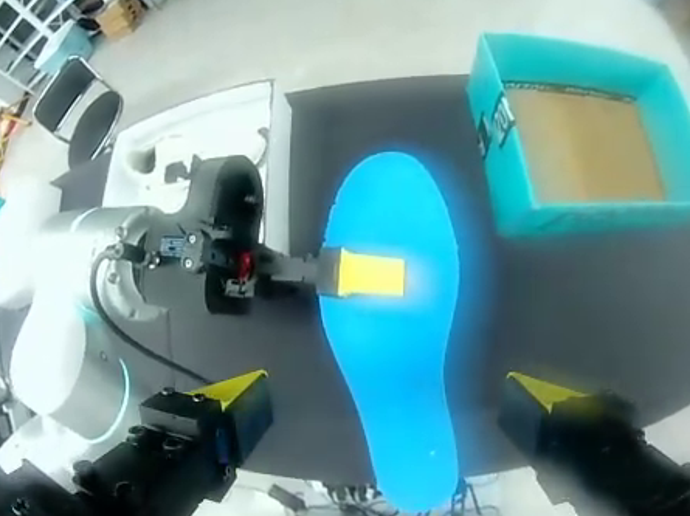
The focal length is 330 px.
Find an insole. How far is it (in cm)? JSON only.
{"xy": [389, 208], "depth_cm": 20.8}
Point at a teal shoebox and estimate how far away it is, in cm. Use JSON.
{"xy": [589, 140], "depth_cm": 50.4}
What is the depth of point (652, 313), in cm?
46.3
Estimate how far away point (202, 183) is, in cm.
18.7
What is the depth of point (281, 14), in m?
1.515
